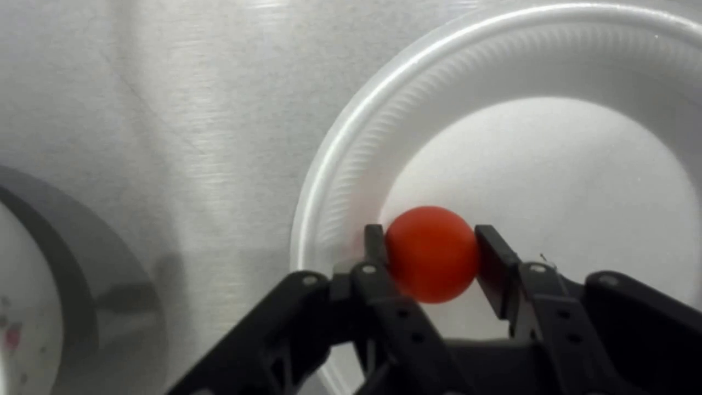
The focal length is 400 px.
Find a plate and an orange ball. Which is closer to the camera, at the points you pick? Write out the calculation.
Plate: pixel (522, 125), depth: about 18.0 cm
Orange ball: pixel (430, 236), depth: about 15.2 cm
Compare the depths: 15.2 < 18.0
Closer to the camera: orange ball
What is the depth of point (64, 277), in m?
0.209
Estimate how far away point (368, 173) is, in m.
0.175
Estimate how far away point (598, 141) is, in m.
0.180
